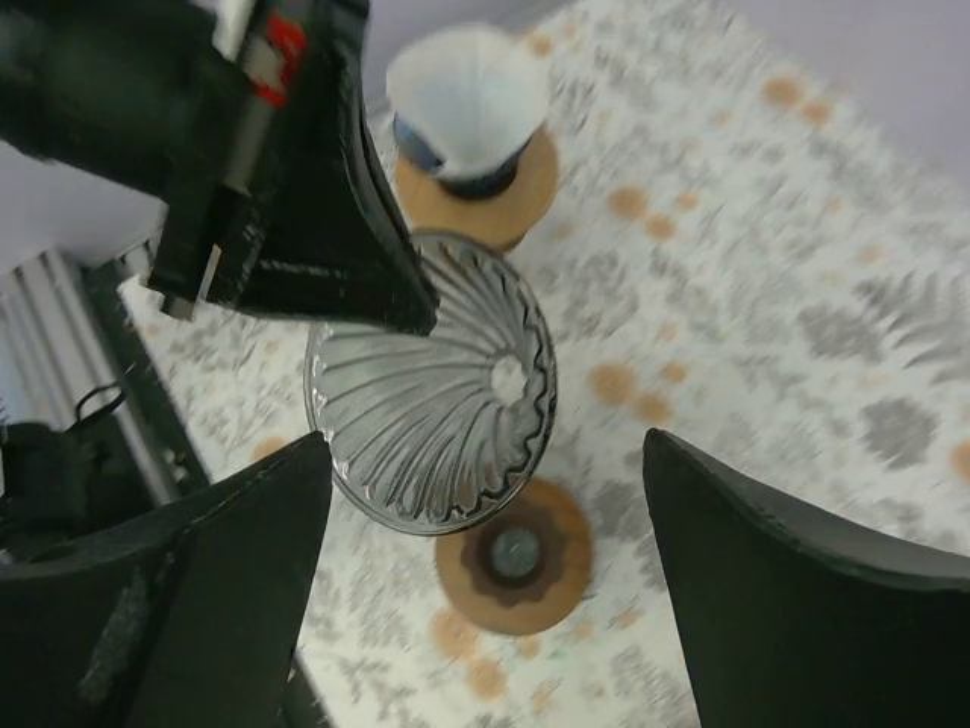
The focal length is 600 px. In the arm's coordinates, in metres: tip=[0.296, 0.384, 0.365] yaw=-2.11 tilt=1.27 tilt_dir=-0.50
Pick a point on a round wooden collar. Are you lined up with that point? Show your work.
Round wooden collar: at (517, 605)
Where the gripper would land, going straight down: (536, 553)
Offset right in the image ≈ -0.012 m
Offset up in the image ≈ -0.032 m
Image right, in the arm's axes = (cos(yaw), sin(yaw)) = (cos(-2.11), sin(-2.11)) = (-0.513, -0.858)
Image up, in the arm's axes = (-sin(yaw), cos(yaw)) = (0.858, -0.513)
Move = offset right × image right + offset up × image up = -0.012 × (-0.513, -0.858) + (-0.032) × (0.858, -0.513) = (-0.021, 0.027) m
Target = tip + move = (0.296, 0.384) + (-0.021, 0.027) = (0.275, 0.411) m
Distance to move = √((-0.021)² + 0.027²) = 0.034 m
Lined up (within 0.02 m)? 0.034 ≥ 0.02, so no
